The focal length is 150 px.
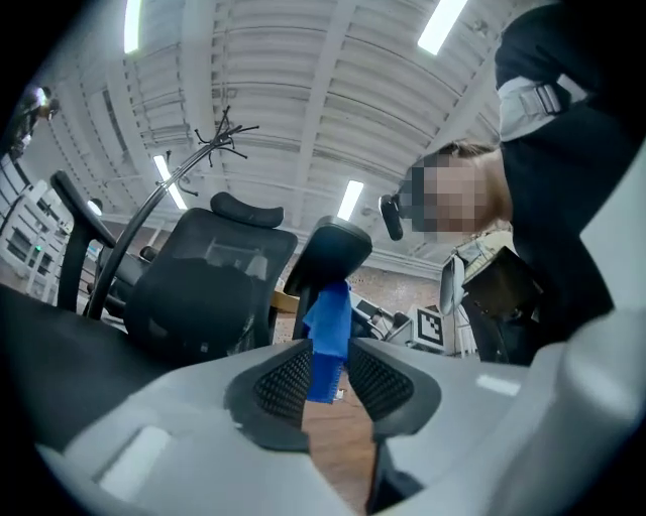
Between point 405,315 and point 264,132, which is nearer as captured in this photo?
point 405,315

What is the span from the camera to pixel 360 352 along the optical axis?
3.74 inches

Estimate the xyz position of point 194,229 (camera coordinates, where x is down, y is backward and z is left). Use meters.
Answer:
(-0.123, -0.451, 0.499)

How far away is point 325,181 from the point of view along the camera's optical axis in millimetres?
2260

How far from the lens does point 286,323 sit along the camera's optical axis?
2371 millimetres

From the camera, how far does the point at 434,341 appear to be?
17.2 centimetres

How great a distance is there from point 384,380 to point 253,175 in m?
2.879

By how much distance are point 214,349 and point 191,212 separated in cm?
53.1

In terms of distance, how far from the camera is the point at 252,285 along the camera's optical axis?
1.498 ft

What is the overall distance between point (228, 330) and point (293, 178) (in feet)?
7.998

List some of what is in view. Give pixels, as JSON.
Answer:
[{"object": "coat stand", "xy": [225, 140]}]

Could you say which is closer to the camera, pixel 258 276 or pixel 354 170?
pixel 258 276

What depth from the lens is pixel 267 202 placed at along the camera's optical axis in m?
2.581

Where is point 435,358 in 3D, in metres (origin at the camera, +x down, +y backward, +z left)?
(0.054, -0.066, -0.060)

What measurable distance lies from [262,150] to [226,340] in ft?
8.156

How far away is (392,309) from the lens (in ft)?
9.739

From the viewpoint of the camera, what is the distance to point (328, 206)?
2602mm

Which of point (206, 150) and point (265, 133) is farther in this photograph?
point (265, 133)
